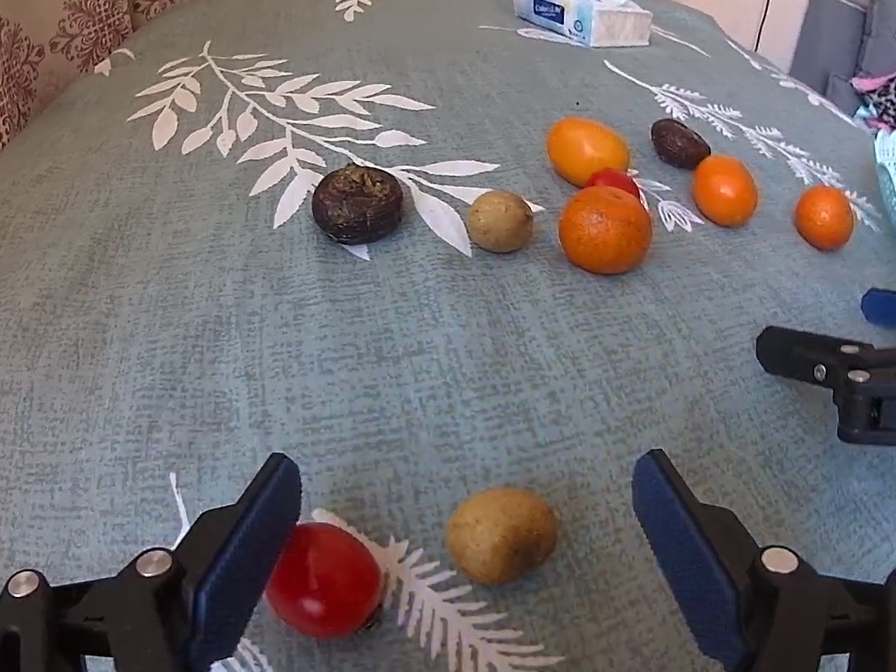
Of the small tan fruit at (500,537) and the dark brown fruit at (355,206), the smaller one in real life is the small tan fruit.
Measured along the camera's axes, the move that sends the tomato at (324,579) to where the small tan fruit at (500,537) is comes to 39 millimetres to the right, 5 millimetres up and 16 millimetres forward.
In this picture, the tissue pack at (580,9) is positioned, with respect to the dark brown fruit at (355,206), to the right.
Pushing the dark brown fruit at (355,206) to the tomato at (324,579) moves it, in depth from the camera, closer
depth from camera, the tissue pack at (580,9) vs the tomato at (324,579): farther
